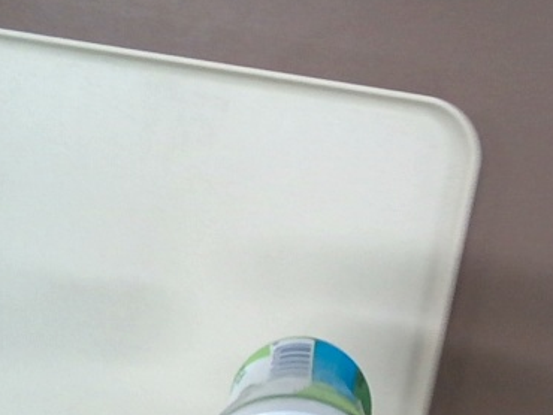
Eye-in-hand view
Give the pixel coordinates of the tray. 68,238
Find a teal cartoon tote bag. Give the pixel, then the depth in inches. There isn't a teal cartoon tote bag in this view.
